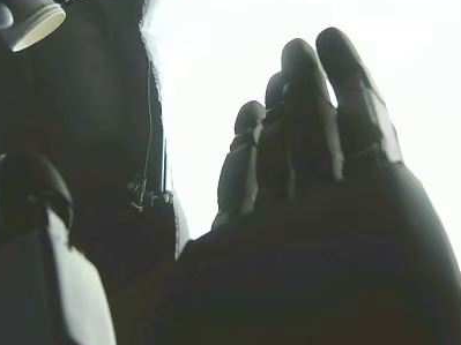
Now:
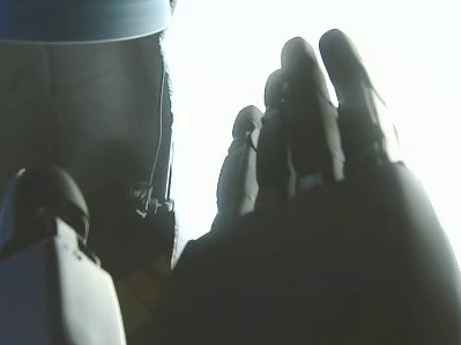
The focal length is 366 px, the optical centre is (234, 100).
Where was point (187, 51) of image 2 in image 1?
[169, 33]
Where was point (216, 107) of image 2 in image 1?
[202, 87]
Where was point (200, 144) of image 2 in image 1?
[190, 128]
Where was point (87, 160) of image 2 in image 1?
[78, 157]
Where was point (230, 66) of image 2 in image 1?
[211, 42]
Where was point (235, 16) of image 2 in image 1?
out of view
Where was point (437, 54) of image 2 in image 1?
out of view
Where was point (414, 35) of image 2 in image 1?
out of view
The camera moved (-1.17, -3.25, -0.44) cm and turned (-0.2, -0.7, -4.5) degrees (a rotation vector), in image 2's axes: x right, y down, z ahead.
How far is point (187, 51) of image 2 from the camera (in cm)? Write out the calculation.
Same point in image 1: (169, 33)
Lens distortion: small
Without the rotation = (169, 33) rotated by (0.2, 0.7, 4.5) degrees = (179, 27)
Parallax in y = 27 − 51 = -24 px
Pixels from centre = 27 − 100 = -73 px
Depth = (focal length × move down − pixels from centre × move ahead) ÷ parallax = (366 × (-3.25) − (-73) × (-0.44)) ÷ (-24) = (-1189.5 − 32.12) ÷ (-24) = -1221.62 ÷ (-24) = 50.9 cm
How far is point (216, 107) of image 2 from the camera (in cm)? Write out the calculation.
Same point in image 1: (202, 87)
Lens distortion: small
Without the rotation = (202, 87) rotated by (0.2, 0.7, 4.5) degrees = (208, 83)
Parallax in y = 83 − 107 = -24 px
Pixels from centre = 83 − 100 = -17 px
Depth = (focal length × move down − pixels from centre × move ahead) ÷ parallax = (366 × (-3.25) − (-17) × (-0.44)) ÷ (-24) = (-1189.5 − 7.48) ÷ (-24) = -1196.98 ÷ (-24) = 49.9 cm
